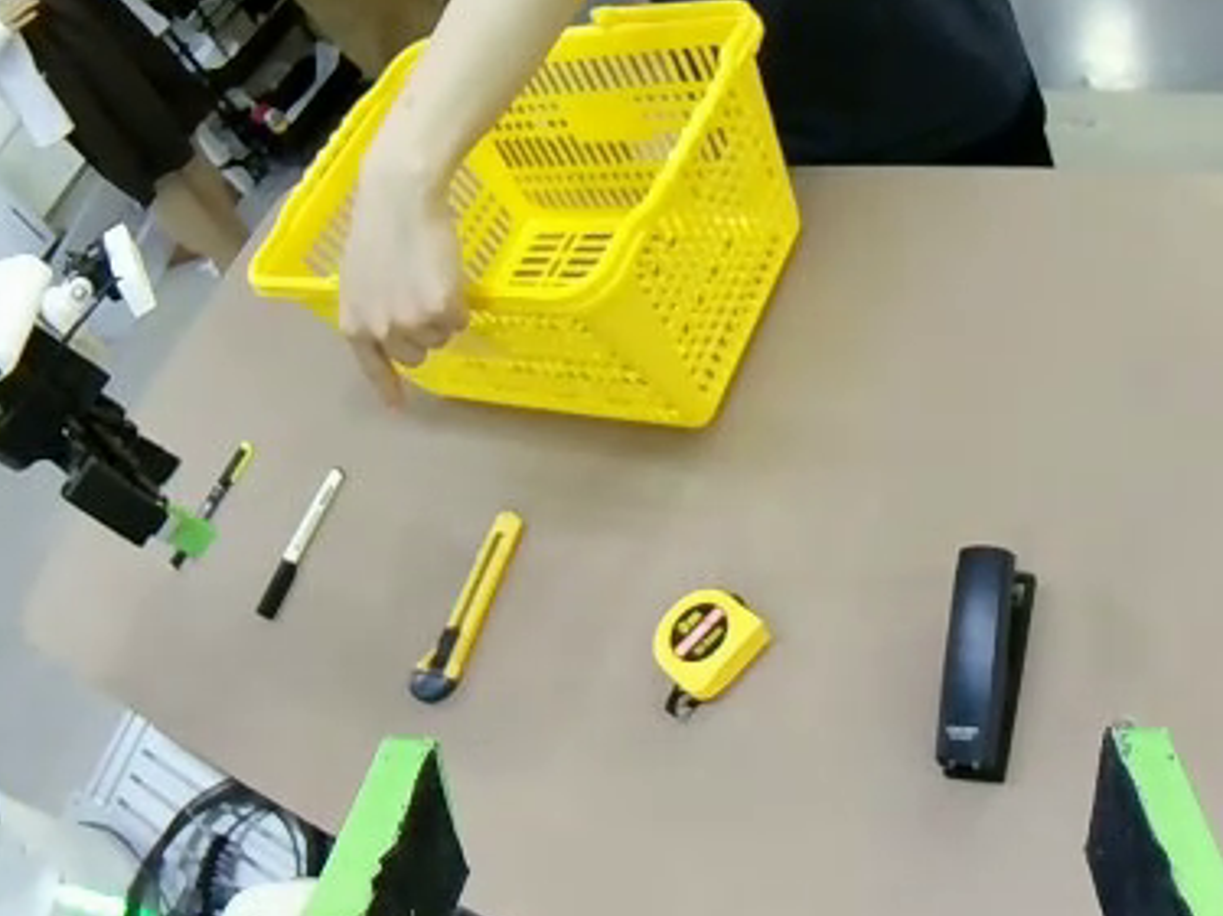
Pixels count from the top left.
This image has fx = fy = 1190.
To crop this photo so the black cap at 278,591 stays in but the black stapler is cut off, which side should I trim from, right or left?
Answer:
right
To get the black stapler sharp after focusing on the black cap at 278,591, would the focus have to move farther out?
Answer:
no
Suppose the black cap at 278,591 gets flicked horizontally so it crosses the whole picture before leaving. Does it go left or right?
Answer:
right
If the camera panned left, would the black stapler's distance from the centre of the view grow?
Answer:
yes
